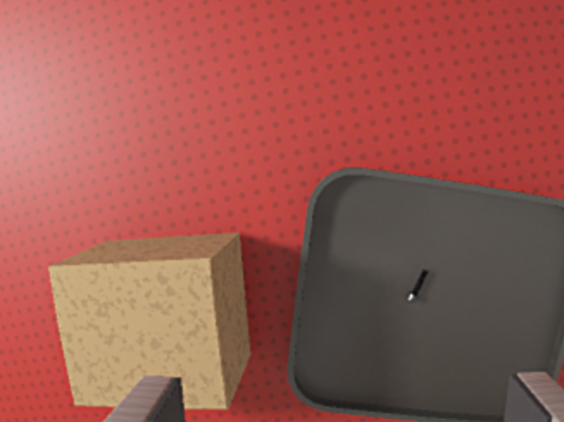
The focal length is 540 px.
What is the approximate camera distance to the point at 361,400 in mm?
303

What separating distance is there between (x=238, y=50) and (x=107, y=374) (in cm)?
18.4

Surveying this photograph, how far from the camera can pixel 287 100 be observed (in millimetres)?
291

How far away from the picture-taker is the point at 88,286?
0.238 m

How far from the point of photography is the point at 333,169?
292 millimetres

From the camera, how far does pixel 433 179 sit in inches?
10.83

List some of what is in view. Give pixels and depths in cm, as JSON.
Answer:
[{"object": "box", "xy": [154, 317], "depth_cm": 23.7}, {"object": "bolt", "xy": [418, 286], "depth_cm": 28.7}, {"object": "tray", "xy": [461, 309], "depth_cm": 29.1}]

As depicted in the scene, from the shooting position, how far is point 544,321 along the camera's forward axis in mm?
287

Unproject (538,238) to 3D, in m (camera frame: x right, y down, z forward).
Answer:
(0.146, 0.014, 0.282)

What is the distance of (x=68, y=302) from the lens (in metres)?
0.240

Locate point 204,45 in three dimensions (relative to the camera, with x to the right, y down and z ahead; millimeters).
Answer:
(-44, -93, 291)

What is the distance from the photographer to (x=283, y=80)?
0.289m
